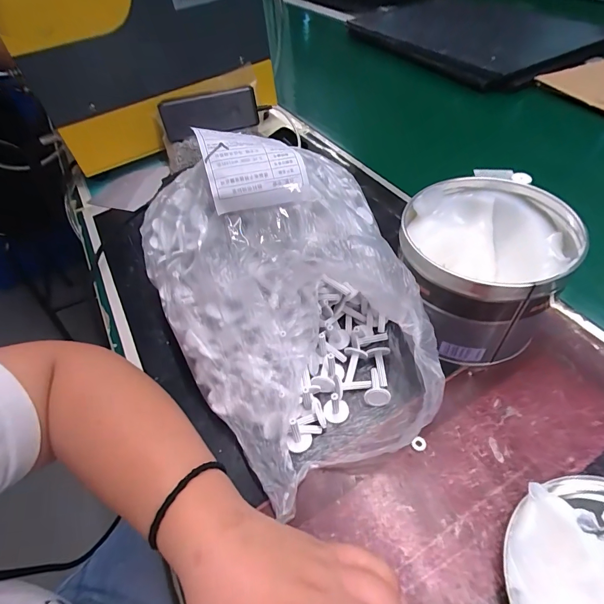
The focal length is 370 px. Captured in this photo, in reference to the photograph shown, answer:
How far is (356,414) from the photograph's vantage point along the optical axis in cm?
29.8

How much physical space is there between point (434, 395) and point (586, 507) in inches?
4.82

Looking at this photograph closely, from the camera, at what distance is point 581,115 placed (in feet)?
2.022

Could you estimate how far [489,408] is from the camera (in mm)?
290

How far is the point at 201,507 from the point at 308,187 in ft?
0.752

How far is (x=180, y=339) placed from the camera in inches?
12.41

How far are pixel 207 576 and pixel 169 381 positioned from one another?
0.568ft

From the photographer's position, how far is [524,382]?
0.988 feet

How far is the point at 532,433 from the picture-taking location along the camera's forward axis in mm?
276

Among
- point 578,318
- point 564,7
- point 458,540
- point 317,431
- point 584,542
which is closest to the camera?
point 584,542

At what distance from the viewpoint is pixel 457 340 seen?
0.297m

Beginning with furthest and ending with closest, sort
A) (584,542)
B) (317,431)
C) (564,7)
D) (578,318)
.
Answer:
(564,7) > (578,318) > (317,431) > (584,542)

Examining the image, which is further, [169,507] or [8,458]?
[8,458]

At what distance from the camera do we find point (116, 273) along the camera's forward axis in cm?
44.0

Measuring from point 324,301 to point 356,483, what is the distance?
14.8 cm

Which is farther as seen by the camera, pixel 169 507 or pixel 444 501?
pixel 444 501

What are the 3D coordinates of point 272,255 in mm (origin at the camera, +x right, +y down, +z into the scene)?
(-24, -37, 290)

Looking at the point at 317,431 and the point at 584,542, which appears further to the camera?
the point at 317,431

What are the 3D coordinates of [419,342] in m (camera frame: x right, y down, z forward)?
(0.084, 0.029, 0.264)

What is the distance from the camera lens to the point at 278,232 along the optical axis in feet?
0.945

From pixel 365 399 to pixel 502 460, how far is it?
0.343ft

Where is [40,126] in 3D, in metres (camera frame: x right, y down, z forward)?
(-0.376, -0.253, 0.531)

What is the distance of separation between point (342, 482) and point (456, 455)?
8.6 cm
